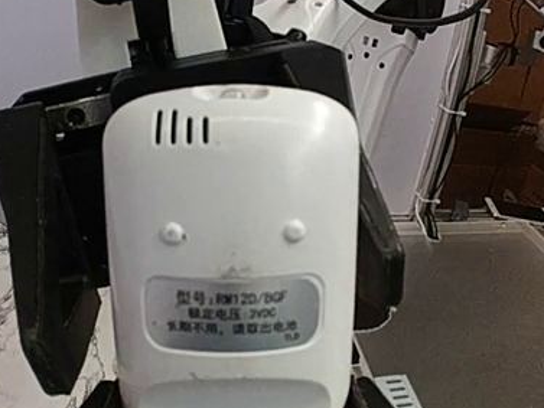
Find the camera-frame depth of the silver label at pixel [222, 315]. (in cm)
About 7.4 centimeters
